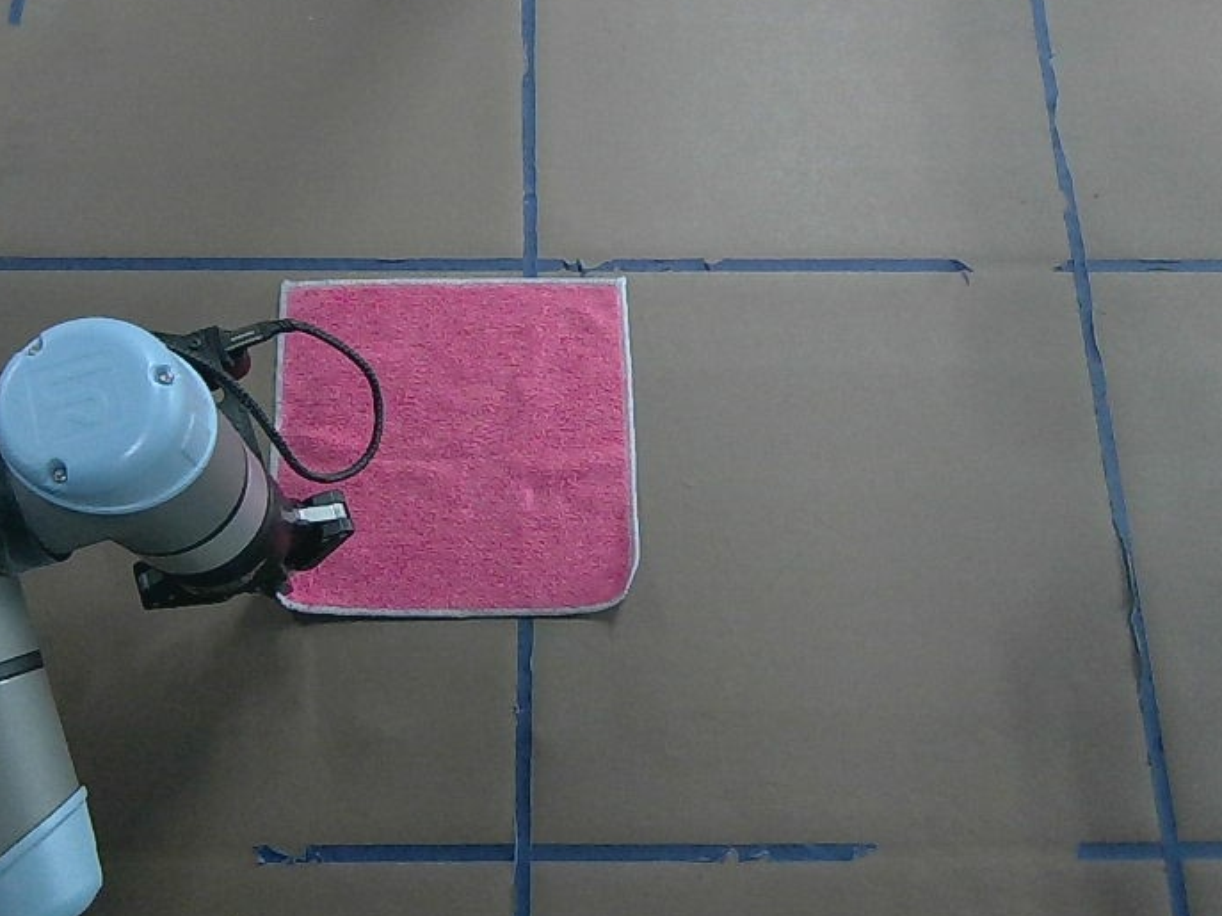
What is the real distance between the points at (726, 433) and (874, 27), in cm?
36.1
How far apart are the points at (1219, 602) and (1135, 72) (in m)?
0.416
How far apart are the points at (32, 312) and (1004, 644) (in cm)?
70.1
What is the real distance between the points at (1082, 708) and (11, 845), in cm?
62.5
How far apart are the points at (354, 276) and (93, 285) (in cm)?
18.7
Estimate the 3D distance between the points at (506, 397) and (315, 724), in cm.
24.8
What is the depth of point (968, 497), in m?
0.836
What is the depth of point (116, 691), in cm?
79.0
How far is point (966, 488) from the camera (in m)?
0.840
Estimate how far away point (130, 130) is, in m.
0.935
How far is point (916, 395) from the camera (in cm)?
86.3
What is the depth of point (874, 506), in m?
0.833
